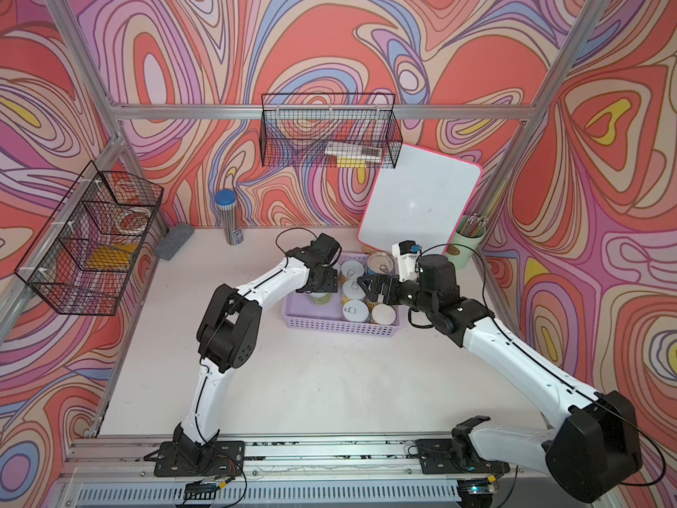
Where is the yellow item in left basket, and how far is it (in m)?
(109, 257), 0.728 m
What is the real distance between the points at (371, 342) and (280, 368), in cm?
27.0
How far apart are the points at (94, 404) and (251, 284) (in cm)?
62.7
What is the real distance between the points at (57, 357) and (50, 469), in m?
0.24
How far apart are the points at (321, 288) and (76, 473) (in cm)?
71.6
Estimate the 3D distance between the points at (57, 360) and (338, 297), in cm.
74.2
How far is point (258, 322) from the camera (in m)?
0.57
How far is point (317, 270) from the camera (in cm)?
72.5
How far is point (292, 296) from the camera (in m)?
1.03
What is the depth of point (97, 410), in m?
0.87
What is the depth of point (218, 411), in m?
0.65
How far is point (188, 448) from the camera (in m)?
0.64
